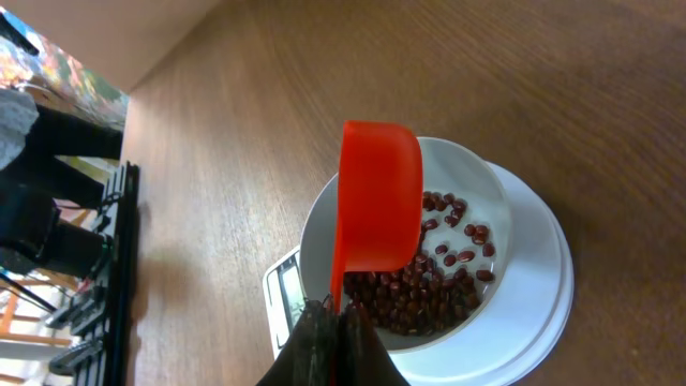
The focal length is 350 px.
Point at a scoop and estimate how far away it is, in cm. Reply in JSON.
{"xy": [379, 167], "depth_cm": 10.4}
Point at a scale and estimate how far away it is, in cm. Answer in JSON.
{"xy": [510, 337], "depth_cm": 17.7}
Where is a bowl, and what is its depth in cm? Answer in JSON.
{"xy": [458, 175], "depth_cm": 20.5}
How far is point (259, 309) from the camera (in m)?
0.323
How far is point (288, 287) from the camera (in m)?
0.293
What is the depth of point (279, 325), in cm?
28.3
